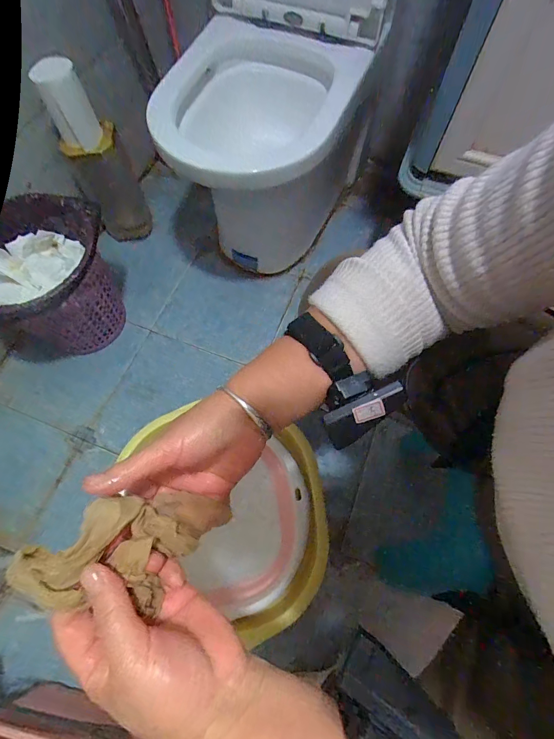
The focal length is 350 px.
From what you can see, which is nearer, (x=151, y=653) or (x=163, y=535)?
(x=151, y=653)

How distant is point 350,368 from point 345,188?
900mm

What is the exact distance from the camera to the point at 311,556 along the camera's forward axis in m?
0.516

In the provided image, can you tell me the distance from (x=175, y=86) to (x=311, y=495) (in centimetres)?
95.3

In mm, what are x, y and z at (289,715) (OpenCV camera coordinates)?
(7, 201, 203)

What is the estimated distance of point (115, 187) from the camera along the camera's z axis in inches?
34.53

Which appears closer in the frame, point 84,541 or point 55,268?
point 84,541

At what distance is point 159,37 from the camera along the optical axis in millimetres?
900

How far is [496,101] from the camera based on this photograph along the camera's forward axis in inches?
23.73

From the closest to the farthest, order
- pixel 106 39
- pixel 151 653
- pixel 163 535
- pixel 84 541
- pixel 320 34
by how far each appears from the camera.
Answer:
pixel 151 653 → pixel 84 541 → pixel 163 535 → pixel 320 34 → pixel 106 39

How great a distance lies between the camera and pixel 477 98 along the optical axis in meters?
0.571

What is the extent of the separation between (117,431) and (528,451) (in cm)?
76.4

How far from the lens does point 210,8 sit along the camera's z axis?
28.68 inches

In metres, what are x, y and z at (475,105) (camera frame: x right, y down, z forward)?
(0.338, -0.448, 0.594)

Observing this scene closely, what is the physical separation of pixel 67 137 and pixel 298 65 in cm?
50.3

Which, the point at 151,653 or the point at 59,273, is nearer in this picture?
the point at 151,653

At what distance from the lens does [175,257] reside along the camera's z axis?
966 mm

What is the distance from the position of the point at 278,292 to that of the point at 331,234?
28.5 centimetres

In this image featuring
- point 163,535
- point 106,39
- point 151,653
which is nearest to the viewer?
point 151,653

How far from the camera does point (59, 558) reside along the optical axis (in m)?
0.213

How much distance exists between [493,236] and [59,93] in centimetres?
83.1

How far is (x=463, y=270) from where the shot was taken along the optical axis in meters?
0.244

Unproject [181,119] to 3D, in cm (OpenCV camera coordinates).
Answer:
(-24.4, -63.9, 89.6)
